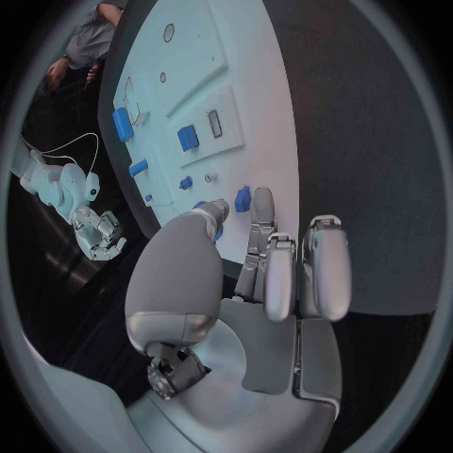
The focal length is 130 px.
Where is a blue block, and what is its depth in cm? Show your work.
Location: (188, 136)
Endpoints: (185, 128), (191, 148)
Size in pixels = √((191 − 185)² + (148 − 128)²) = 21 px
Real size ≈ 2.2 cm
Depth = focal length × real size / size in pixels = 130 × 2.2 / 21 = 13.6 cm
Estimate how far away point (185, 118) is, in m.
0.132
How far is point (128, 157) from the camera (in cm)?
30.0
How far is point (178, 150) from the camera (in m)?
0.168
